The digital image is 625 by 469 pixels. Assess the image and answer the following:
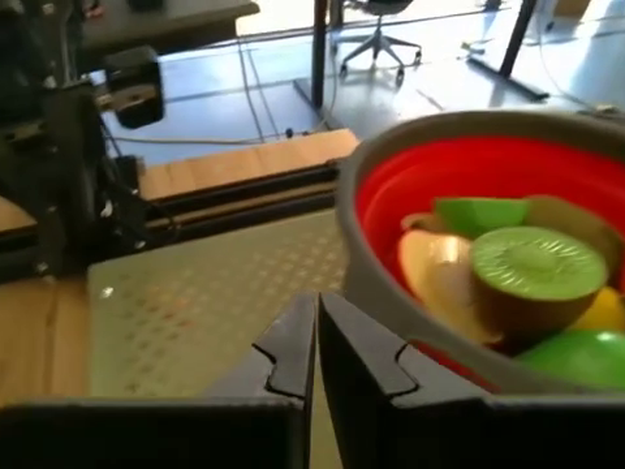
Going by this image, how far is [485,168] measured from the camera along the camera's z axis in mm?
275

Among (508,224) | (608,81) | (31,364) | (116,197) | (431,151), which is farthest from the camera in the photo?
(608,81)

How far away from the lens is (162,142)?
2.28 metres

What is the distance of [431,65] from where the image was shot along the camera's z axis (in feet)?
9.98

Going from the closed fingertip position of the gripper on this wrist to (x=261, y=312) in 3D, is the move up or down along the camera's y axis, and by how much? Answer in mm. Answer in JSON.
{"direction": "down", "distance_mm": 27}

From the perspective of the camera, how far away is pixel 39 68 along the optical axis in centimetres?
23.0

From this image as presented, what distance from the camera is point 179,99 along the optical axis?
8.702 feet

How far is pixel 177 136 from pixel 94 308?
7.409 feet

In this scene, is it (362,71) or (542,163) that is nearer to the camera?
(542,163)

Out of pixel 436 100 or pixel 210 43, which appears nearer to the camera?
pixel 210 43

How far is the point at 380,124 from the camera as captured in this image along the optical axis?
2.44 m

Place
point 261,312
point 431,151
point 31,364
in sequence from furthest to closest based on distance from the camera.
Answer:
1. point 31,364
2. point 431,151
3. point 261,312

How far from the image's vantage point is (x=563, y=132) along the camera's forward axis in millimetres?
266

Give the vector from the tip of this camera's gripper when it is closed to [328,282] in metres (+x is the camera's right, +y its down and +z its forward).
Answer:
(0.008, 0.011, 0.156)

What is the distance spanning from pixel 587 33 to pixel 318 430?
429.1 cm

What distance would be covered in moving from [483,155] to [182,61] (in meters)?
3.30

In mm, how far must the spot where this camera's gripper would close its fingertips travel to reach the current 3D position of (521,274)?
103

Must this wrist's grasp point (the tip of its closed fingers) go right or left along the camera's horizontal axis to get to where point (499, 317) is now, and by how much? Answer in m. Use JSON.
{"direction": "right", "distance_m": 0.072}

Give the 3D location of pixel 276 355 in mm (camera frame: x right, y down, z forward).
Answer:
(-6, 20, 70)

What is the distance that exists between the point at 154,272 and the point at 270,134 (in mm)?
2157

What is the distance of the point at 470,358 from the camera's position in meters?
0.14

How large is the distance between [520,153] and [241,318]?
0.660 feet

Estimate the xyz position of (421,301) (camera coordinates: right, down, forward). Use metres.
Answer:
(0.043, 0.027, 0.171)

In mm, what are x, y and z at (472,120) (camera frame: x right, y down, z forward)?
(99, -71, 269)

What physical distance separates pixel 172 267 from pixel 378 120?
2.34 m

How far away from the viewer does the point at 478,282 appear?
178 mm

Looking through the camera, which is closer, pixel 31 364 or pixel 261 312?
pixel 261 312
